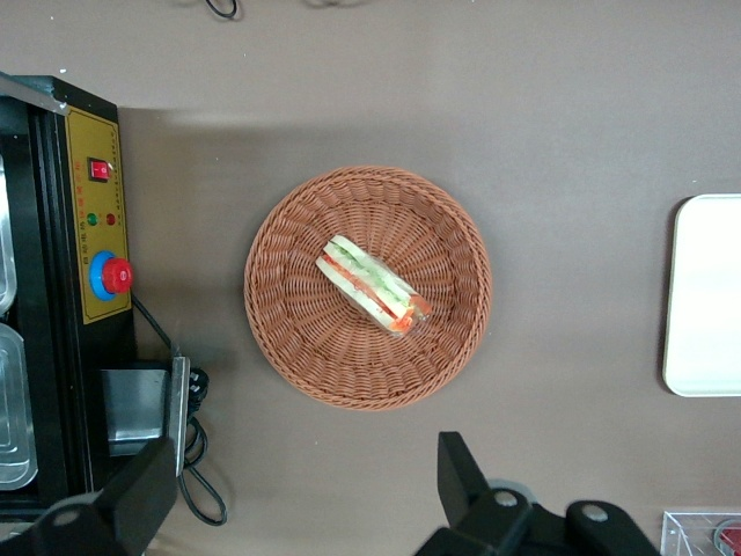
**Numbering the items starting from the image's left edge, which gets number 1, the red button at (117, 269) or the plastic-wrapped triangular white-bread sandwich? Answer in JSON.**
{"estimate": "the red button"}

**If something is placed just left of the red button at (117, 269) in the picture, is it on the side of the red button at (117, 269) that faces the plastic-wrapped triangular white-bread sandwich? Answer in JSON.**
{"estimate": "no"}

